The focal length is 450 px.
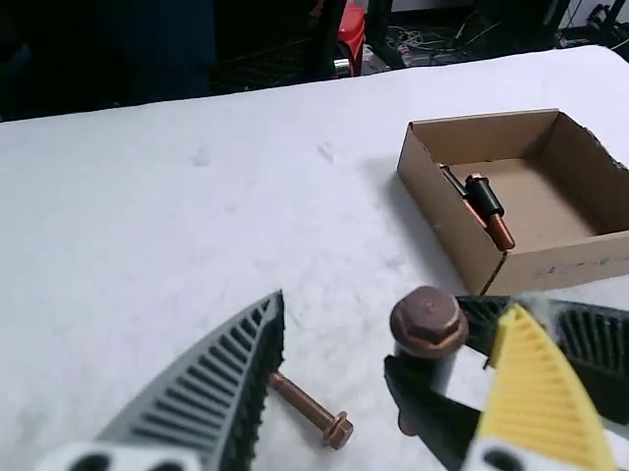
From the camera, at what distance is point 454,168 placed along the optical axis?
0.375 meters

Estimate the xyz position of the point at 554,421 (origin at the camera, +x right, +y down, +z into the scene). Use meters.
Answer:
(0.044, 0.033, 0.078)

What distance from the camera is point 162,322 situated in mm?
260

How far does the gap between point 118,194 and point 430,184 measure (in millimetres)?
216

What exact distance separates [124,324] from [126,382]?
34mm

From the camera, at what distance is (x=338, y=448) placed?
218mm

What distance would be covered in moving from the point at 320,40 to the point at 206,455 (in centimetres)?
61.8

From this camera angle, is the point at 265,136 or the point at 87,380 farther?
the point at 265,136

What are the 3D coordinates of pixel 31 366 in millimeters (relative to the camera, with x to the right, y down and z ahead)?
(-147, 73, 239)

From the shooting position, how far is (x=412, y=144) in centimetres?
33.1

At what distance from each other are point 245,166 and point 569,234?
0.249 meters

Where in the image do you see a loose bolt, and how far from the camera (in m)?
(307,409), 0.216 m

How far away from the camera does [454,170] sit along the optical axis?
1.226 feet

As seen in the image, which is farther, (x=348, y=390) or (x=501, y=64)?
(x=501, y=64)

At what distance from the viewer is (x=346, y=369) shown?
0.823 ft

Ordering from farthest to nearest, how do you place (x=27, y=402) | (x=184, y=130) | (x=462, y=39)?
(x=462, y=39) > (x=184, y=130) > (x=27, y=402)

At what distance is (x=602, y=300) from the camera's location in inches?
11.84

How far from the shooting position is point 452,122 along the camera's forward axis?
0.351 metres
